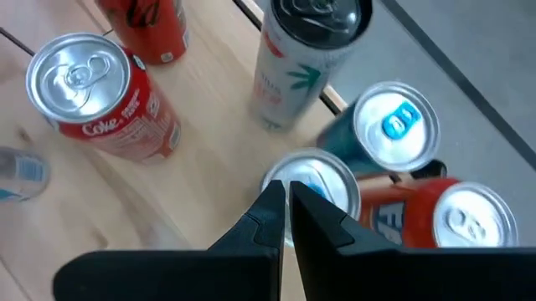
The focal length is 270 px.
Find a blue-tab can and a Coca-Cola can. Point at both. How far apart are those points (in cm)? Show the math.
Blue-tab can: at (382, 135), depth ~ 15.1 cm
Coca-Cola can: at (97, 97), depth ~ 14.9 cm
Difference in the image plane ~ 15.9 cm
Depth difference = 15.1 - 14.9 = 0.2 cm
Distance = sqrt(difference in the image plane**2 + depth difference**2) = sqrt(15.9**2 + 0.2**2) = 15.9 cm
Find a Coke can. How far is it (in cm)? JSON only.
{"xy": [147, 21], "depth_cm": 21.7}
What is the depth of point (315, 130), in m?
0.29
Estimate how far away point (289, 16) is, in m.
0.14
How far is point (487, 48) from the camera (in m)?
1.43
